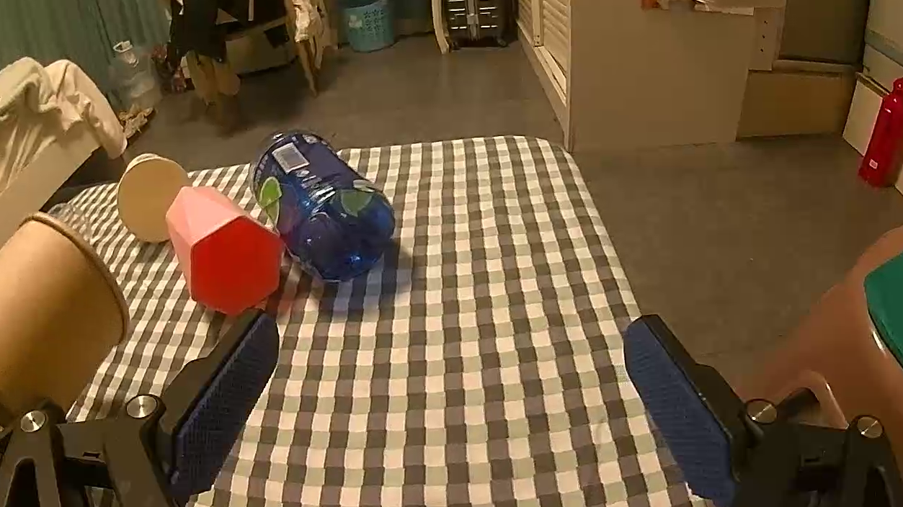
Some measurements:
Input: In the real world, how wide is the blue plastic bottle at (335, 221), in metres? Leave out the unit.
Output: 0.058
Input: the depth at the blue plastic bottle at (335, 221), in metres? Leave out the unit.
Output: 0.244
